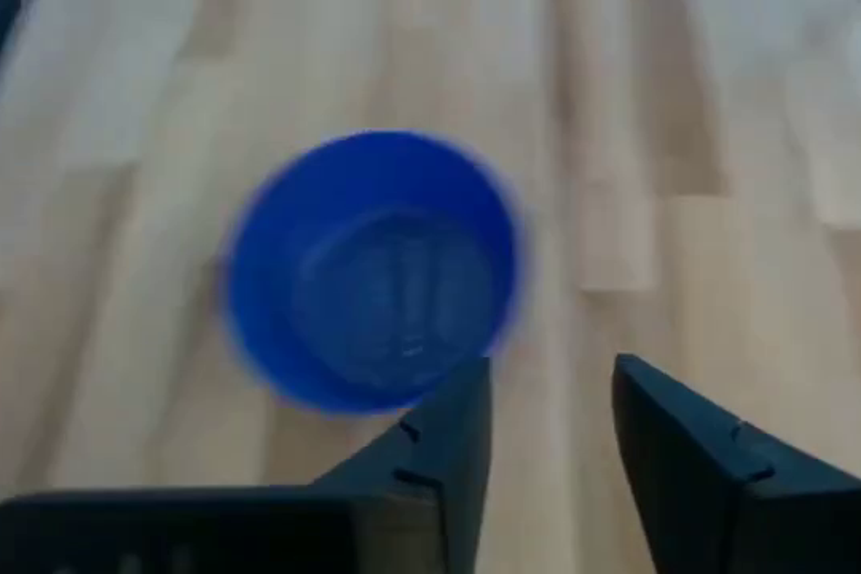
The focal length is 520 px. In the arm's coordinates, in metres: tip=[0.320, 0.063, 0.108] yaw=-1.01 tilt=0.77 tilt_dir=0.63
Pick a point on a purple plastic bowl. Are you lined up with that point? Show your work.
Purple plastic bowl: at (373, 270)
Spot straight below the gripper: (552, 444)
Gap right in the picture ≈ -0.080 m
Gap up in the picture ≈ 0.077 m
Picture right, in the arm's axes = (cos(yaw), sin(yaw)) = (cos(-1.01), sin(-1.01)) = (0.532, -0.847)
Picture up, in the arm's axes = (-sin(yaw), cos(yaw)) = (0.847, 0.532)
Move = gap right × picture right + gap up × picture up = -0.080 × (0.532, -0.847) + 0.077 × (0.847, 0.532) = (0.023, 0.109) m
New position = tip + move = (0.320, 0.063) + (0.023, 0.109) = (0.343, 0.172) m
Length of the move = √(0.023² + 0.109²) = 0.111 m
Lined up (within 0.02 m)? 0.111 ≥ 0.02, so no
